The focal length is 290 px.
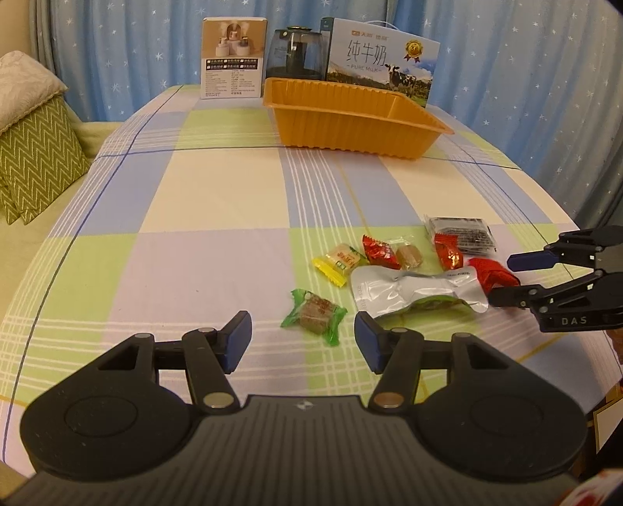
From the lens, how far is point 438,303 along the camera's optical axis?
20.7cm

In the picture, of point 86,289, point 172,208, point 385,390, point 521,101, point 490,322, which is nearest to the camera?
point 385,390

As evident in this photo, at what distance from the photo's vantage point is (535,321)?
21.1 cm

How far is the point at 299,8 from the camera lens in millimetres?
671

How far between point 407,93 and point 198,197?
22.88 inches

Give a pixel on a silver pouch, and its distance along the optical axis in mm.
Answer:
[417, 292], 202 mm

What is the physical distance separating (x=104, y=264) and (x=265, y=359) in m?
0.16

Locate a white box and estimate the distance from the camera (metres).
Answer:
[233,58], 0.499 metres

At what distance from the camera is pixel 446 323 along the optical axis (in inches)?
8.16

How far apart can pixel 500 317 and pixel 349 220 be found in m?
0.18

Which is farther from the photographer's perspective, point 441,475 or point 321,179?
point 321,179

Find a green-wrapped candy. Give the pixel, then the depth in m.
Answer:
(314,314), 0.188 m

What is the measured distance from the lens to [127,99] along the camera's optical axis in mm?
919

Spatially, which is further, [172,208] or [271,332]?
[172,208]

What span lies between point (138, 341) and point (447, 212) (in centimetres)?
34.2

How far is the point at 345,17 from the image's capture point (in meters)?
0.62

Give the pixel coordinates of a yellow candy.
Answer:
[340, 263]

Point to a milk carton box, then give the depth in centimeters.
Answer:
(380, 58), 54.3 centimeters

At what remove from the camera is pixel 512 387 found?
5.3cm

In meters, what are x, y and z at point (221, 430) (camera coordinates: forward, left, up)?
(0.049, 0.017, -0.038)

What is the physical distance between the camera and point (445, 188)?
0.37 m

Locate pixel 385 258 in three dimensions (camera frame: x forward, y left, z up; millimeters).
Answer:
(230, -66, -10)

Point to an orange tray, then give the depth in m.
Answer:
(352, 113), 0.334 m
